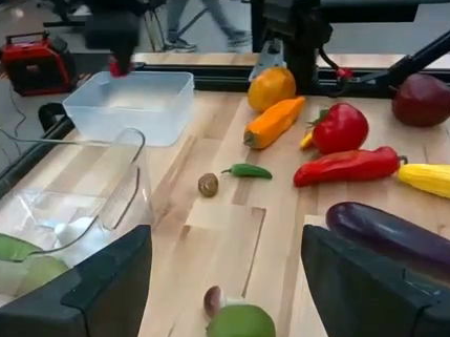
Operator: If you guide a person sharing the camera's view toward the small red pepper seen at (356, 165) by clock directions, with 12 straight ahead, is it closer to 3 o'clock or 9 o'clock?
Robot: 3 o'clock
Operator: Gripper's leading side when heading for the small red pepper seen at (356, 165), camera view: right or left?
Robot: right
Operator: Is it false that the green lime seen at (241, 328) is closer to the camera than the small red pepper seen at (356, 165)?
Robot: no
